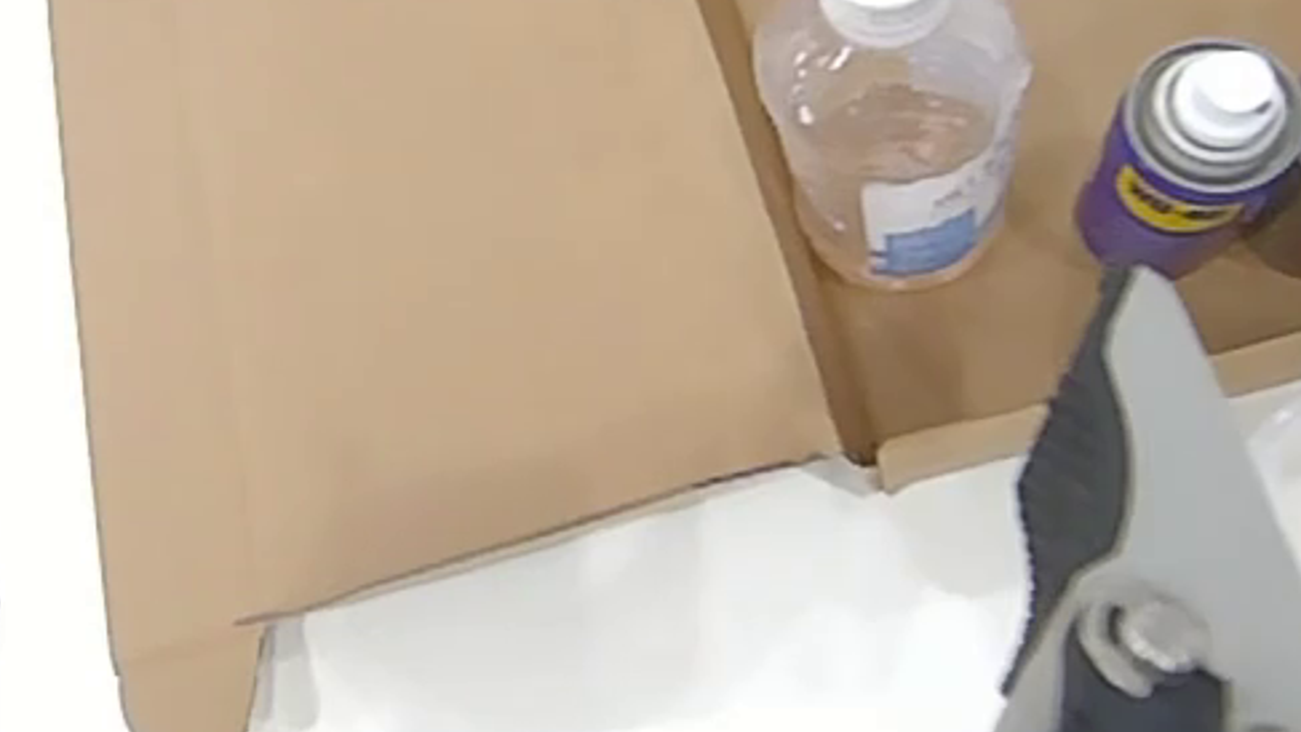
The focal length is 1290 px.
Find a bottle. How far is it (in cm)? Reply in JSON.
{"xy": [888, 65], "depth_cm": 29.6}
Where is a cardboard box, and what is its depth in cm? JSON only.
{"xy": [426, 191], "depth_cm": 44.9}
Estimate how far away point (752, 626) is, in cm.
41.9
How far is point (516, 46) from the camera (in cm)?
44.4
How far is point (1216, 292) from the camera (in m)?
0.40
